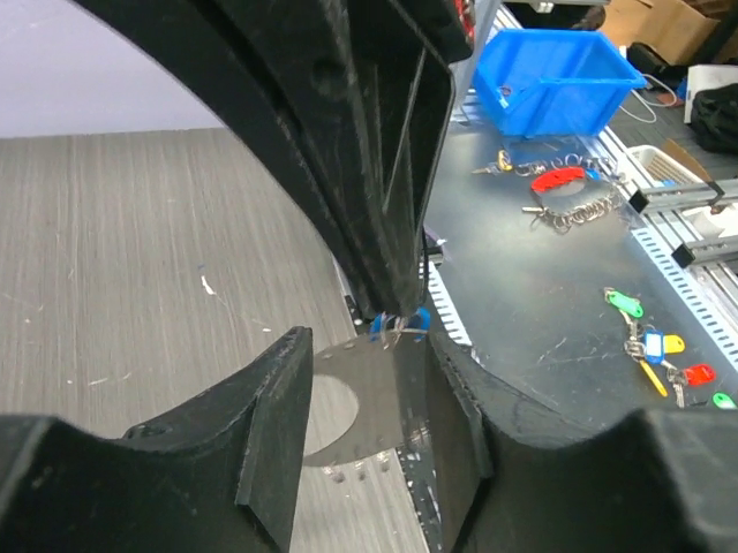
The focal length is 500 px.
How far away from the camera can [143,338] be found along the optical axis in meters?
0.521

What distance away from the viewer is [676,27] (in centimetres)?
271.6

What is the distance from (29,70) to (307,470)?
0.597m

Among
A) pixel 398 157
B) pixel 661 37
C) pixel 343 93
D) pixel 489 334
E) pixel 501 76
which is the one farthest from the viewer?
pixel 661 37

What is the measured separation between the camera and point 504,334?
1.961 ft

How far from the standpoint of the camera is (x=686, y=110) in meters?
2.607

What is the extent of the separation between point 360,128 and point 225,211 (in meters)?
0.557

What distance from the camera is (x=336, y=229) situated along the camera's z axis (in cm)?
14.0

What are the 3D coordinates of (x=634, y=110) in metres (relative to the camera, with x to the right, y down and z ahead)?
(1.387, -0.870, 2.570)

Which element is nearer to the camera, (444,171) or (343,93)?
(343,93)

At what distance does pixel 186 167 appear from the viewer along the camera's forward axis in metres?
0.679

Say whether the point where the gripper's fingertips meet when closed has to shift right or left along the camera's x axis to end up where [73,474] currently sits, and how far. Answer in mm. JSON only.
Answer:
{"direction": "left", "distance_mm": 22}

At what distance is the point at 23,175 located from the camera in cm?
62.5

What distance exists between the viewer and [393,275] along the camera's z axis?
0.483ft

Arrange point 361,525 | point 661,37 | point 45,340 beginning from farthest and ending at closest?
point 661,37, point 45,340, point 361,525

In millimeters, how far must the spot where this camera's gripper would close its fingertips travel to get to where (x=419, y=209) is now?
46

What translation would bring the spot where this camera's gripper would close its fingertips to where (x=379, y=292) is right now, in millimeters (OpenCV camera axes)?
(4, -14, 2)

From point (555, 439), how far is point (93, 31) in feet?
2.408

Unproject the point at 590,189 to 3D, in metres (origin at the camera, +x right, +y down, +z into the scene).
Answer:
(0.356, -0.139, 0.792)

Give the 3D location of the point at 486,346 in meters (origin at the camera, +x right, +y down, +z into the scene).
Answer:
(0.138, 0.082, 0.585)

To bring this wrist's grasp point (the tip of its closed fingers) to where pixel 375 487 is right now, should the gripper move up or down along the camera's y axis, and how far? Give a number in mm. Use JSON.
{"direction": "down", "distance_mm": 182}

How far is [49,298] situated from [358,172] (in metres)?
0.528

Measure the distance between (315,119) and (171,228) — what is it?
21.48 inches

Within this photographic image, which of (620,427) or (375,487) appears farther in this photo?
(375,487)

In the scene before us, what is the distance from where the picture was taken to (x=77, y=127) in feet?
2.266

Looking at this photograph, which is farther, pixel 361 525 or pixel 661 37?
pixel 661 37

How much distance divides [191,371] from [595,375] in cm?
45.5
